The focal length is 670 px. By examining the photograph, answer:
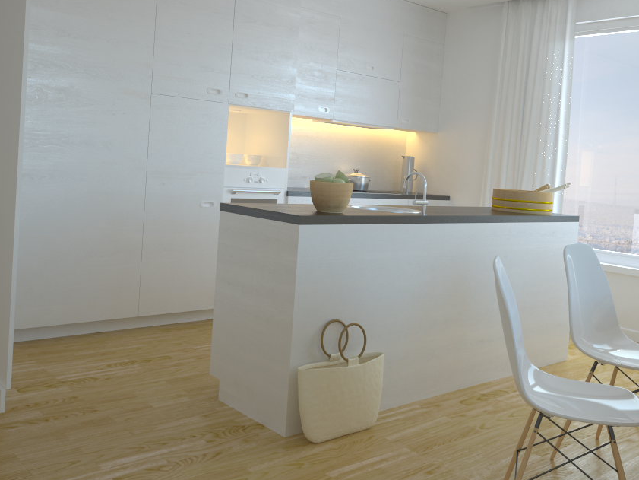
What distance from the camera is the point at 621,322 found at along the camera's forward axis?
5318mm

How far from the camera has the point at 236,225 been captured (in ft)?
10.4

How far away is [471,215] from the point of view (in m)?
3.65

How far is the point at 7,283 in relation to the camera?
9.60ft

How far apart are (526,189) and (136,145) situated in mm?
3288

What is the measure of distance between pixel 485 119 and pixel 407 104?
72 cm

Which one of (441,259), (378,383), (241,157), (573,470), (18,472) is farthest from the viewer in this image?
(241,157)

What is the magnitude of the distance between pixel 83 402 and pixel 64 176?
1436 mm

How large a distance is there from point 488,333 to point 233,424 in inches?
63.8

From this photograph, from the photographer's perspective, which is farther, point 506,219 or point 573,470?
point 506,219

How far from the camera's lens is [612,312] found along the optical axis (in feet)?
10.2

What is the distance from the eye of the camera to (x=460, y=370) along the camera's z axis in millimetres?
3754

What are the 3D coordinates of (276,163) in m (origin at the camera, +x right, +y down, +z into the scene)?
(-0.34, -0.60, 5.18)

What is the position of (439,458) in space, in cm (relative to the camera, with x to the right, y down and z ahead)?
(49, 89, 286)

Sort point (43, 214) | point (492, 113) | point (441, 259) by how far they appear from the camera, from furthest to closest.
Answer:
1. point (492, 113)
2. point (43, 214)
3. point (441, 259)

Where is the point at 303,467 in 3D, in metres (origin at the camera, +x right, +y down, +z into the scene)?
(-0.06, 0.87, 2.67)

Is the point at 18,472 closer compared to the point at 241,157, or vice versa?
the point at 18,472

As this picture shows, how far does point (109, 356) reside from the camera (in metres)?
3.84

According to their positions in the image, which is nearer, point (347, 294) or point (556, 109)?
point (347, 294)

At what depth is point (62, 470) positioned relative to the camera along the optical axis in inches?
97.5

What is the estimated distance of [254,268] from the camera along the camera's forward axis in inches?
121

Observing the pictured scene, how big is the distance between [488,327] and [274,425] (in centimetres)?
150

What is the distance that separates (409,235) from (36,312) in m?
2.24
